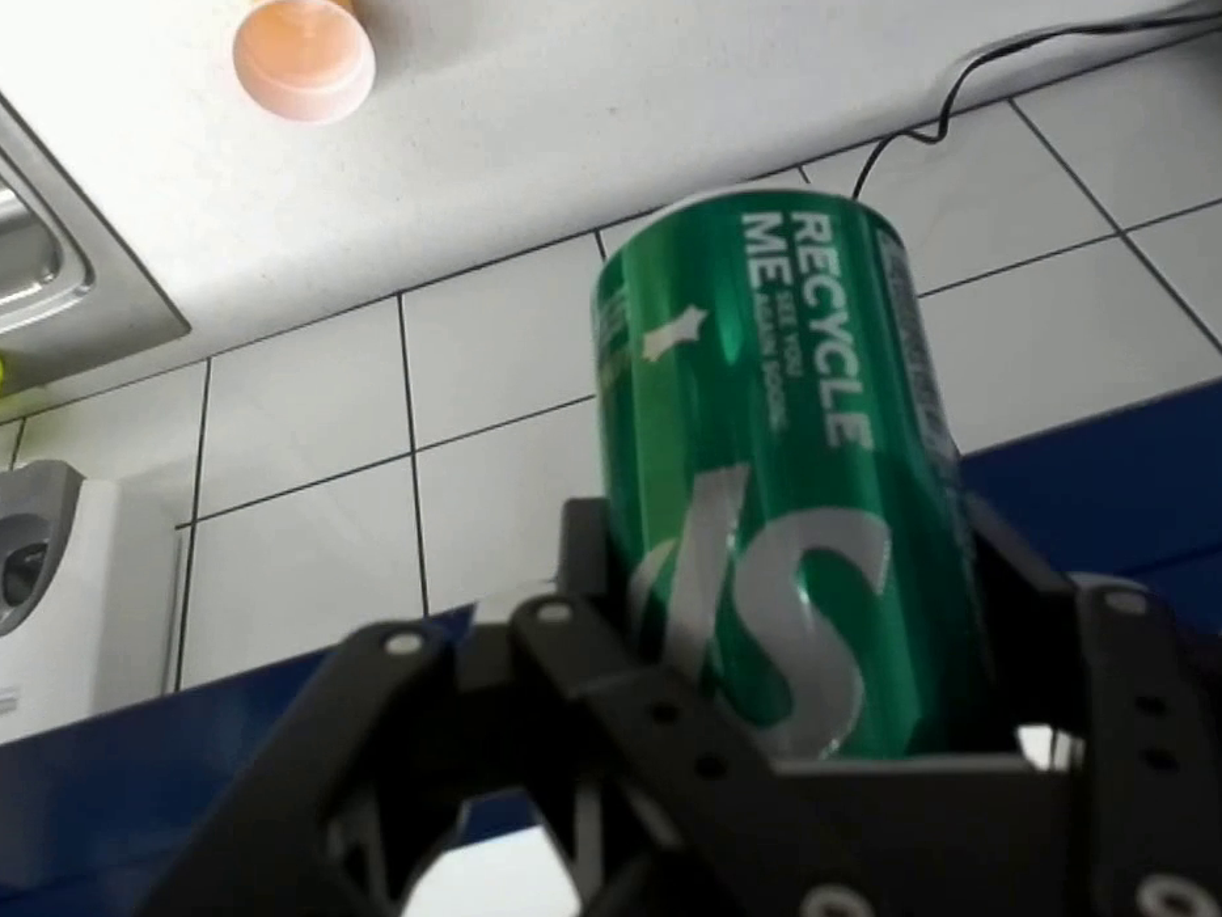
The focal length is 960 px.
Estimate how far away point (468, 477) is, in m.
0.79
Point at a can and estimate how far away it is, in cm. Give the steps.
Position in the image: (759, 376)
Endpoints: (612, 516), (957, 452)
Apparent span = sqrt((957 - 612)^2 + (516 - 452)^2) = 351 px
Actual span ≈ 5.2 cm
Distance from the camera = focal length * actual span / apparent span = 960 * 5.2 / 351 = 14.2 cm
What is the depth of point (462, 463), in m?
0.80
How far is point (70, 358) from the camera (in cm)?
92.1
